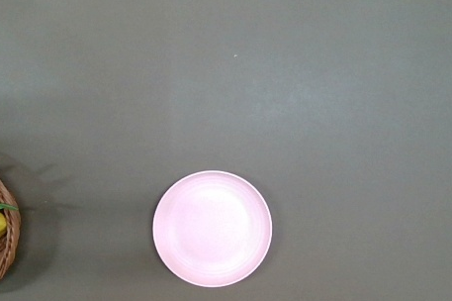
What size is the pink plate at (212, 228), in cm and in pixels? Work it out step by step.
Actual size ≈ 19.9 cm
Opposite edges: (152, 229), (272, 229)
Apparent size = 272 - 152 = 120 px
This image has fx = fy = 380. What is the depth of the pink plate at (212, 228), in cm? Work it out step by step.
Depth = focal length * actual size / apparent size = 380 * 19.9 / 120 = 63.0 cm
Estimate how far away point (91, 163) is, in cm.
64.0
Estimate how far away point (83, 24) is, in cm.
60.8
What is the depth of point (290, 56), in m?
0.623
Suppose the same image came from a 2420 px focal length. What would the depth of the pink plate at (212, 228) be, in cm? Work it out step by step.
Depth = focal length * actual size / apparent size = 2420 * 19.9 / 120 = 401.3 cm
